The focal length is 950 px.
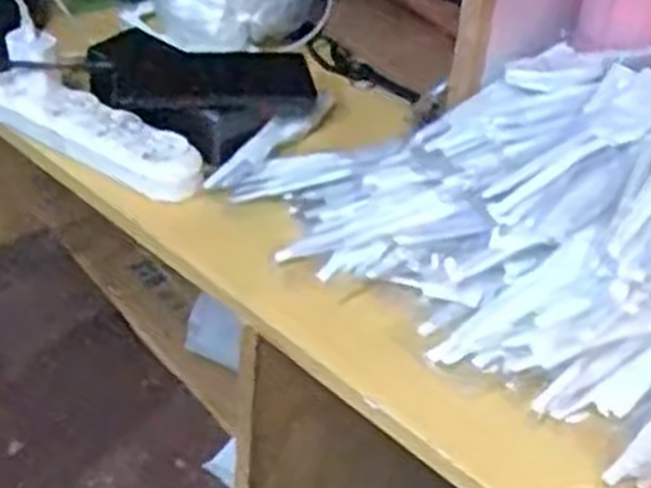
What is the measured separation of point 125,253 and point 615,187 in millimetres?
764

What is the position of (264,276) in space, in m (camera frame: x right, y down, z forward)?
(-0.043, 0.023, 0.670)

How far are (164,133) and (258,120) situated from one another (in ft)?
0.27

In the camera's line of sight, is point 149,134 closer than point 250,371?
No

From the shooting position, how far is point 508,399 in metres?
0.59

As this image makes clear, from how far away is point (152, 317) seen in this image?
1.22 m

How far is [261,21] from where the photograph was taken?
2.810 feet

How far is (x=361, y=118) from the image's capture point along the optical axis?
87.5 cm

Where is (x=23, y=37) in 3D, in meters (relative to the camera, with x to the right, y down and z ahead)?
(-0.244, -0.167, 0.755)

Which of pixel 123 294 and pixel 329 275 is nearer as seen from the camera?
pixel 329 275

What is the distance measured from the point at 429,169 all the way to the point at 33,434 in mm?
818

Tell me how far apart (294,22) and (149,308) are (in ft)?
1.61

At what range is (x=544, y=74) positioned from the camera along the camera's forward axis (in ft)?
2.30

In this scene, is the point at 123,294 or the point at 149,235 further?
the point at 123,294

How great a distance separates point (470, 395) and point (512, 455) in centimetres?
4.3

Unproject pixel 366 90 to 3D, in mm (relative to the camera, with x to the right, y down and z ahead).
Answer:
(38, -142, 874)

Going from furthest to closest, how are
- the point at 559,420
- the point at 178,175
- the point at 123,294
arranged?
1. the point at 123,294
2. the point at 178,175
3. the point at 559,420

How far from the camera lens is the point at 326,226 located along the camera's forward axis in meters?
0.69

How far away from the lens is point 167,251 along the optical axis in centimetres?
66.5

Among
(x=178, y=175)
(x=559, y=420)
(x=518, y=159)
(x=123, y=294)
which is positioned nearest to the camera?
(x=559, y=420)

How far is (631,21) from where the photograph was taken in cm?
69.1

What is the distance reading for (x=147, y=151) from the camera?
72.8cm

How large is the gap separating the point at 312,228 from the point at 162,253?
108mm
